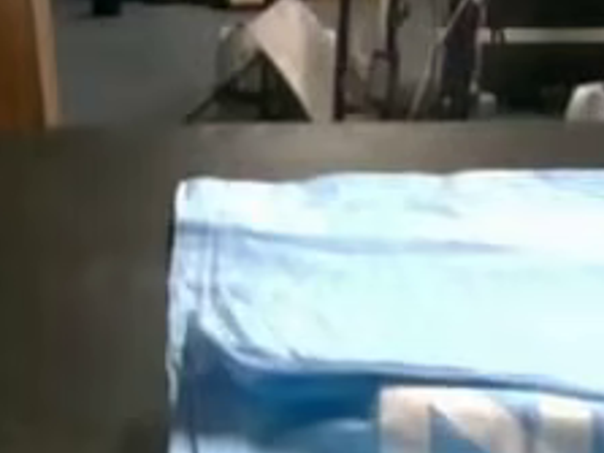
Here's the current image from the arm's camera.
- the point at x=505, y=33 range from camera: 403.2 centimeters
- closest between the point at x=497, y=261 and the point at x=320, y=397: the point at x=320, y=397
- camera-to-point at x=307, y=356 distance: 31.4 centimeters
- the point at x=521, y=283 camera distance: 38.3 centimeters
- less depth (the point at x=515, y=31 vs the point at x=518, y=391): the point at x=518, y=391
